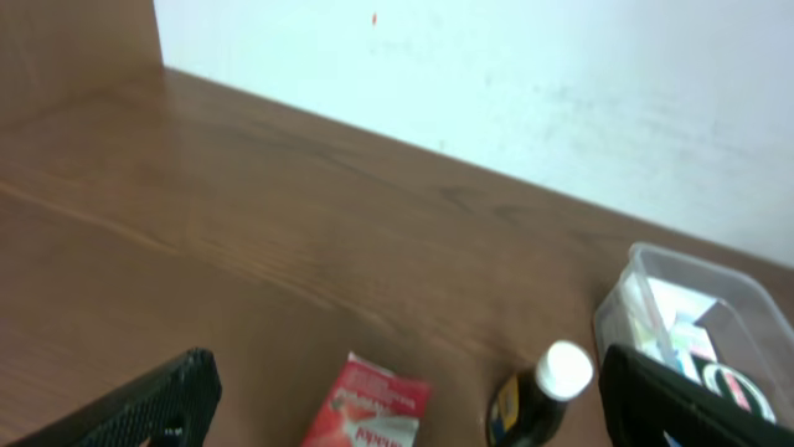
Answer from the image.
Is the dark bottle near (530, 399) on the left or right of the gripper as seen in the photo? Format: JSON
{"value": "right"}
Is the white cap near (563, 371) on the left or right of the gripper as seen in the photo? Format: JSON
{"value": "right"}
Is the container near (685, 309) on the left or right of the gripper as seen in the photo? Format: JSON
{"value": "right"}
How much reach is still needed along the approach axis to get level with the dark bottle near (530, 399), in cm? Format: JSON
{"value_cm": 12.2}
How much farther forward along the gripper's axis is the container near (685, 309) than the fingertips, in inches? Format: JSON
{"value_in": 10.4}
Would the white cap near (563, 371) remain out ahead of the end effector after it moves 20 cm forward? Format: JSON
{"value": false}
